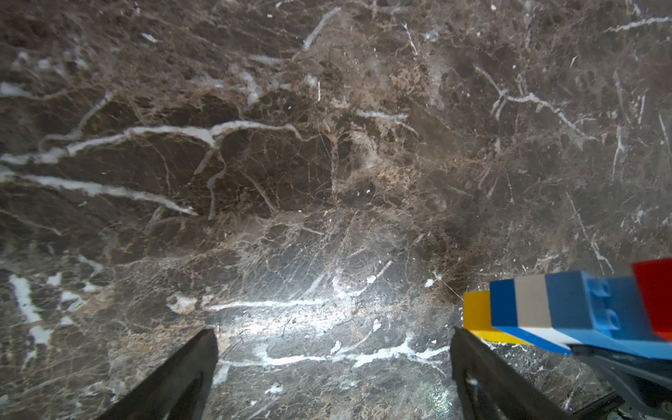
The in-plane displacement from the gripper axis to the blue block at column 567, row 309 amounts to 13.8 centimeters right and 2.2 centimeters down.
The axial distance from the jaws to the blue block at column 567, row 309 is 3.6 centimeters.
